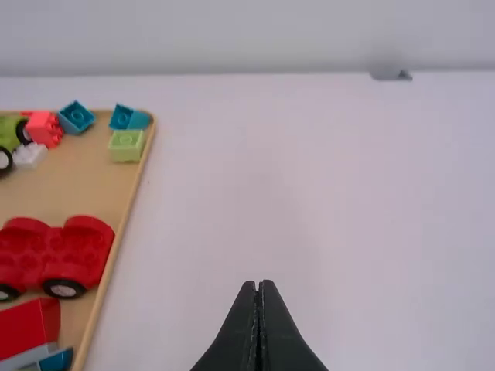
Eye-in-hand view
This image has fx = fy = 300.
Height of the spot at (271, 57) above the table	1.6 cm
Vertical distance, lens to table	22.6 cm
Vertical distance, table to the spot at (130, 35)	5.1 cm
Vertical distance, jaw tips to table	13.4 cm
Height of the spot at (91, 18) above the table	7.7 cm
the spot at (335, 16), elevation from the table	7.8 cm
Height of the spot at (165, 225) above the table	0.0 cm
